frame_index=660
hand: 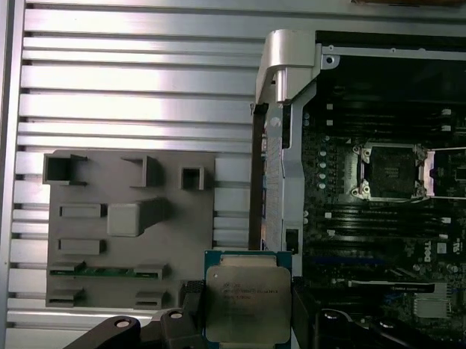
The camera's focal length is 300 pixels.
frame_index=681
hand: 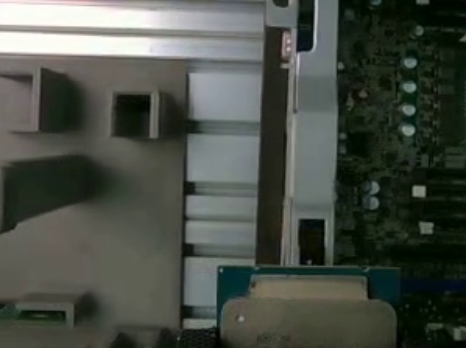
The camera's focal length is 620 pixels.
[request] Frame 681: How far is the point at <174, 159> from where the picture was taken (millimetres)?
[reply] 400 mm or so.
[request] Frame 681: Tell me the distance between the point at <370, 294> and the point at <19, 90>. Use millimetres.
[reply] It's about 308 mm.
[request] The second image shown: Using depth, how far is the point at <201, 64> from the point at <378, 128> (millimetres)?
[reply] Just about 120 mm.
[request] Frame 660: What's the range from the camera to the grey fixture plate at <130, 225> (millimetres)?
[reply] 253 mm.
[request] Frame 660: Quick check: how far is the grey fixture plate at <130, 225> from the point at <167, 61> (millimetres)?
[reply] That's roughly 254 mm.
